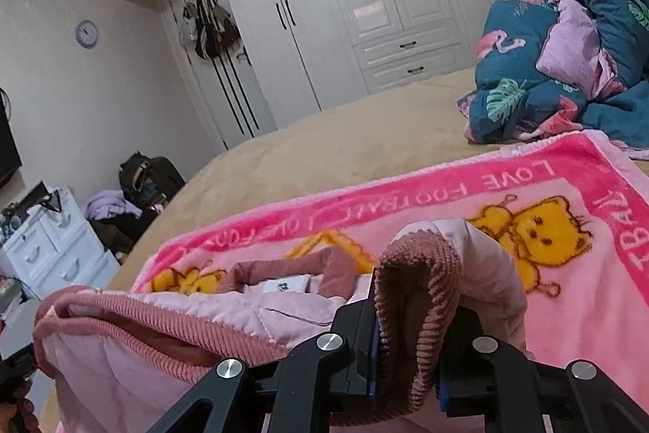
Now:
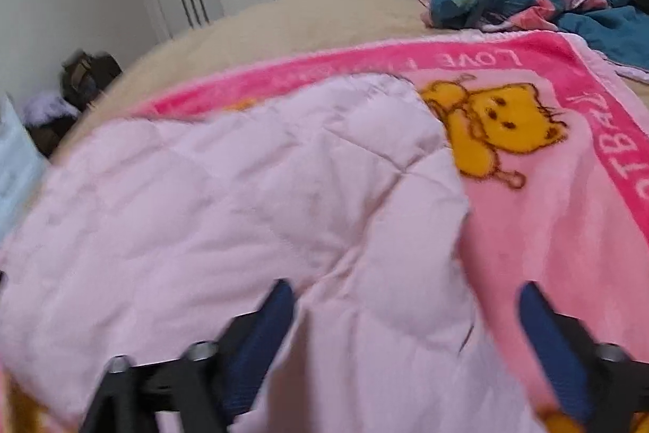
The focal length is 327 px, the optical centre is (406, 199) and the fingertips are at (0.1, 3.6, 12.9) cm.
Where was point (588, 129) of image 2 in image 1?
[610, 233]
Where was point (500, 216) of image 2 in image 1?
[542, 320]
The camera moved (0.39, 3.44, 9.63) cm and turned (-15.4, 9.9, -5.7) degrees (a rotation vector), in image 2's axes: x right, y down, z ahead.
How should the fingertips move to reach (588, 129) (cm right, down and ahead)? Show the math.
Match in image 1: (610, 233)
Lens distortion: too large to triangulate
Depth ~ 28.5 cm
Right of the camera ~ 18.2 cm
Down from the camera ~ -7.0 cm
Offset = (right, down, depth) - fingertips = (18.2, -7.0, 28.5) - (0.1, 3.6, 12.9) = (18.1, -10.6, 15.6) cm
Between the fingers? no
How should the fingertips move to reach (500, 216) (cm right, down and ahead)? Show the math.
Match in image 1: (542, 320)
Lens distortion: too large to triangulate
Depth ~ 23.7 cm
Right of the camera ~ 7.0 cm
Down from the camera ~ 1.3 cm
Offset = (right, down, depth) - fingertips = (7.0, 1.3, 23.7) - (0.1, 3.6, 12.9) = (6.9, -2.3, 10.8) cm
Between the fingers? no
